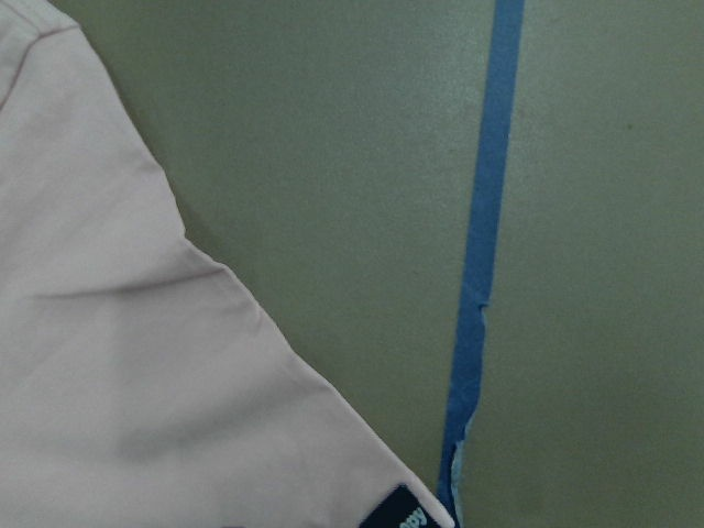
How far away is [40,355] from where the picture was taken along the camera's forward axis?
16.8cm

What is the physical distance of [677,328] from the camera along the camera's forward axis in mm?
167

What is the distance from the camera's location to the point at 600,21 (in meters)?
0.181

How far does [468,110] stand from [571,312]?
0.254 feet

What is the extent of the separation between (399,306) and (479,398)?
0.039m

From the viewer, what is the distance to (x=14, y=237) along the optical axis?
174mm

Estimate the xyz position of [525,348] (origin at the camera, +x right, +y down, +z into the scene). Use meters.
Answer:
(0.056, 0.028, 0.167)

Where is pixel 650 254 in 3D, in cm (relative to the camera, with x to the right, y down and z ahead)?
(10.0, -0.3, 17.0)

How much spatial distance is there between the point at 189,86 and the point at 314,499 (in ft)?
0.480

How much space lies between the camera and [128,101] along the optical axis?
0.180m

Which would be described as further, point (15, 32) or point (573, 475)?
point (15, 32)

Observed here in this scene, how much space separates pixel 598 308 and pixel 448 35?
0.354 ft

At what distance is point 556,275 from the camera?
0.170 m

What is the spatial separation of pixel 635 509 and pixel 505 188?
0.111 metres

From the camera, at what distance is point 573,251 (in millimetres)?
171

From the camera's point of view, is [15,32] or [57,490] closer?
[57,490]

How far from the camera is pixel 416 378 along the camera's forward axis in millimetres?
166

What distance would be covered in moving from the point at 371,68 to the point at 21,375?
158 millimetres

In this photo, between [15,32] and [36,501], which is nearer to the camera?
[36,501]

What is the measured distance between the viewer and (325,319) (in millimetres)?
169

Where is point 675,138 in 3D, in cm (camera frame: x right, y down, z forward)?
(11.1, -4.3, 17.5)
